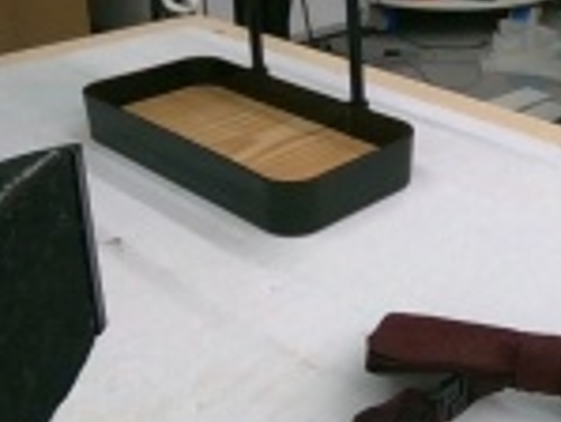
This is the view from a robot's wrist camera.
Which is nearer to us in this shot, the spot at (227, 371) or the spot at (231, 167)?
The spot at (227, 371) is in front.
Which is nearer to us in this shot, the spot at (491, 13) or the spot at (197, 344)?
The spot at (197, 344) is in front.
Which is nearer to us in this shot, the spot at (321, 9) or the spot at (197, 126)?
The spot at (197, 126) is in front.
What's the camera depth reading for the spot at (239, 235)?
40.7 cm, roughly.
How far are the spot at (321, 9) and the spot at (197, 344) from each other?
Looks like 241.3 cm.
